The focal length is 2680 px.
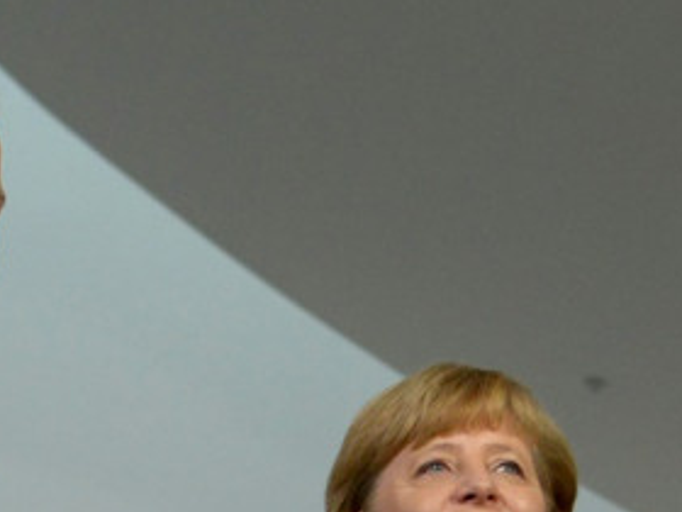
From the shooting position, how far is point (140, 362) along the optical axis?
956 centimetres

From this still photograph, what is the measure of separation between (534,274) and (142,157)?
1.11m

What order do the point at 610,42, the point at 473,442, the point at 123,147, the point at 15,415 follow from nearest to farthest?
1. the point at 473,442
2. the point at 610,42
3. the point at 123,147
4. the point at 15,415

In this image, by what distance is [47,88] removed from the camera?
6.94 meters

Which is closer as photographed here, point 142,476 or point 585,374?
point 585,374

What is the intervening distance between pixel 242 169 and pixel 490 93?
110cm

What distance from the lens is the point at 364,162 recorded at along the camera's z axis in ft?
22.5

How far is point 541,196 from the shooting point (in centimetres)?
676

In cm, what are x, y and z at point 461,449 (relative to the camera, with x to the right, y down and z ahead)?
(13, 21, 297)

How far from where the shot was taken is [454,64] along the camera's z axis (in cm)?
616

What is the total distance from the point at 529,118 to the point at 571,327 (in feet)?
4.32

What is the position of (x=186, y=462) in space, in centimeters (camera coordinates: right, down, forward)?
(-55, 73, 950)

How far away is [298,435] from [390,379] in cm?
44

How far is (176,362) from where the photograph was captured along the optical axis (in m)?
9.59

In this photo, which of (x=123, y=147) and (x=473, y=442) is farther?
(x=123, y=147)

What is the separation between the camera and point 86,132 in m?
7.17

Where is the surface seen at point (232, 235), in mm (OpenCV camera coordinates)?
(-308, -59, 7625)

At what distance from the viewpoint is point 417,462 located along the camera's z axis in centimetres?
300

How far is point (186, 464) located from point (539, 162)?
3244mm

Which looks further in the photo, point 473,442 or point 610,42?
point 610,42

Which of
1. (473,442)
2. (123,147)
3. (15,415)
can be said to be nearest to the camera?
(473,442)

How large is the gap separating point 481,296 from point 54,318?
95.5 inches

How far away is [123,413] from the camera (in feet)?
31.1
